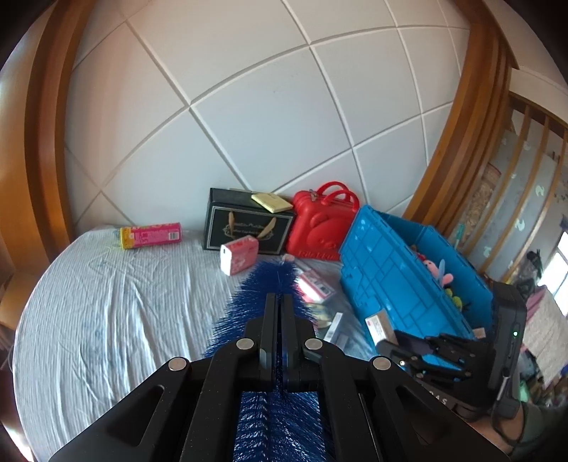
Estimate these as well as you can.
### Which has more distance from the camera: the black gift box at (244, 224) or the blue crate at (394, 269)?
black gift box

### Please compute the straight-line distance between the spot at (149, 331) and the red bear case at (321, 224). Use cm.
61.4

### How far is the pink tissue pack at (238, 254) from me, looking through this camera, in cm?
64.1

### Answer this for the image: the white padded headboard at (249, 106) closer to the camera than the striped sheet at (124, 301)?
No

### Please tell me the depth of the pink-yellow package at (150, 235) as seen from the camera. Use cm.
61.0

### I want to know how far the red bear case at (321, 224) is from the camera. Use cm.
73.5

